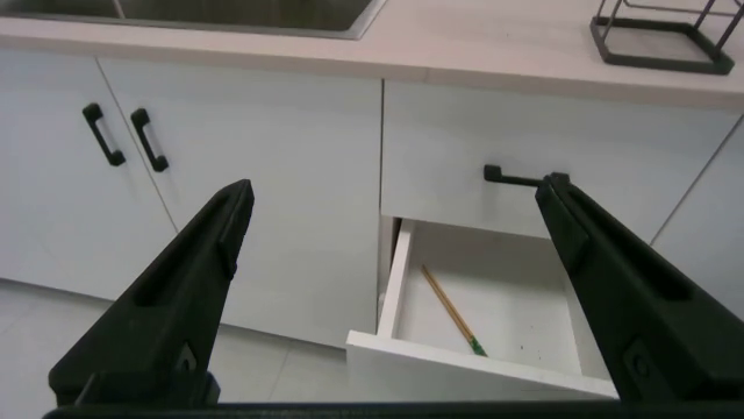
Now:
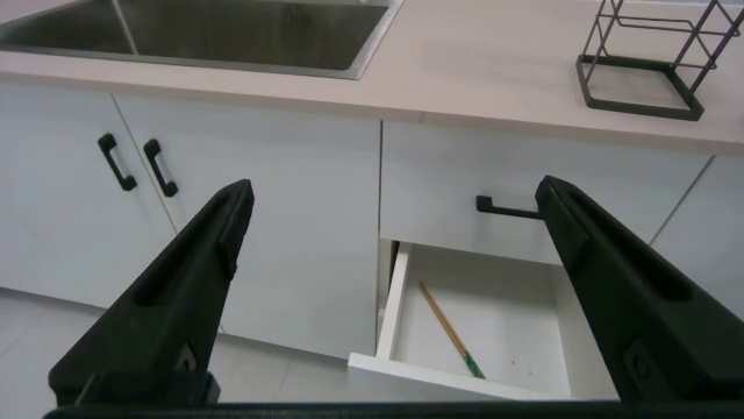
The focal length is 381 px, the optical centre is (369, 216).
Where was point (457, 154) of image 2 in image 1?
[464, 117]
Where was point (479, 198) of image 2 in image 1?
[487, 167]
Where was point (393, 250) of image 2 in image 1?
[395, 229]
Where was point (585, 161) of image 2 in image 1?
[602, 122]
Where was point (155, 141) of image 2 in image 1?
[143, 110]
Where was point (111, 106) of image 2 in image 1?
[95, 71]
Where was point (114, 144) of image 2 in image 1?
[100, 115]
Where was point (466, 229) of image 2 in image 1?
[473, 202]
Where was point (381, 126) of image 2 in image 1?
[383, 86]
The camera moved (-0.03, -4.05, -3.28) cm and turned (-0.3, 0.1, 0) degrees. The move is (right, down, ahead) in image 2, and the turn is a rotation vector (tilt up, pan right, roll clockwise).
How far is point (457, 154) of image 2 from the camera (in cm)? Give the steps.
Same point in image 1: (464, 117)
Lens distortion: small
With the camera's turn undone = (464, 117) rotated by (0.3, -0.1, 0) degrees = (463, 115)
Shift in y = 115 - 154 = -39 px
Pixels from centre = 115 - 216 = -101 px
Depth = (focal length · move down - pixels from centre · move ahead) / shift = (381 · (-4.05) - (-101) · (-3.28)) / (-39) = (-1543.05 - 331.28) / (-39) = -1874.33 / (-39) = 48.1 cm
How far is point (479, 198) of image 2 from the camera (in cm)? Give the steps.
Same point in image 1: (487, 167)
Lens distortion: small
With the camera's turn undone = (487, 167) rotated by (0.3, -0.1, 0) degrees = (486, 165)
Shift in y = 165 - 198 = -33 px
Pixels from centre = 165 - 216 = -51 px
Depth = (focal length · move down - pixels from centre · move ahead) / shift = (381 · (-4.05) - (-51) · (-3.28)) / (-33) = (-1543.05 - 167.28) / (-33) = -1710.33 / (-33) = 51.8 cm
